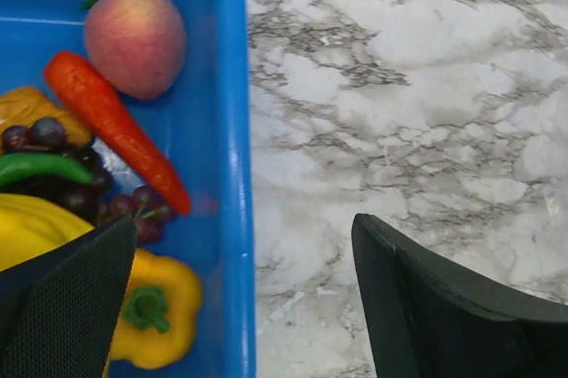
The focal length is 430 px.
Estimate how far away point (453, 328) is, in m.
0.07
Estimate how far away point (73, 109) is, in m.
0.30
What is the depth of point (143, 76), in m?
0.29
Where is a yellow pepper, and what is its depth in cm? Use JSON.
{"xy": [163, 300], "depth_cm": 25.9}
